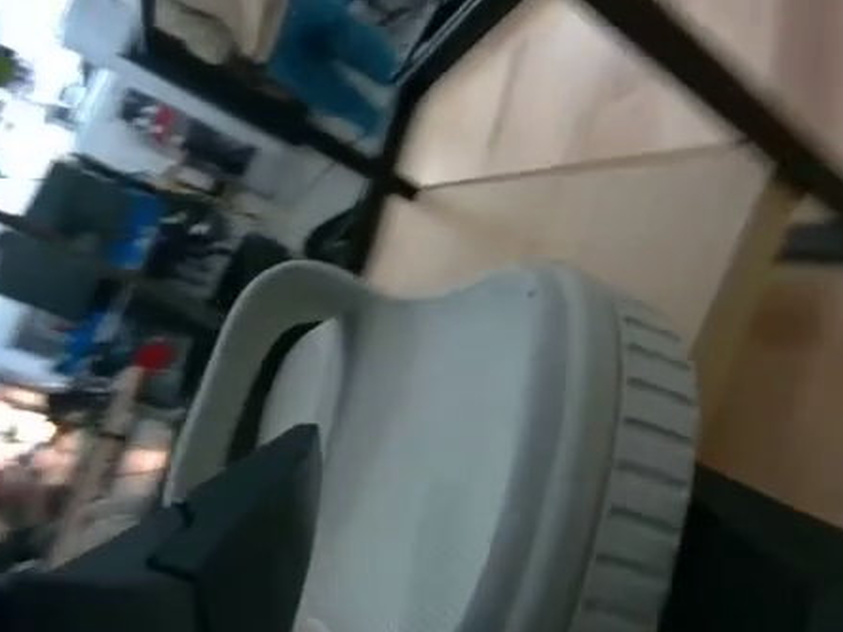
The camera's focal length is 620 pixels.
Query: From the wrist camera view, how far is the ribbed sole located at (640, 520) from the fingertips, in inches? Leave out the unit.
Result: 1.5
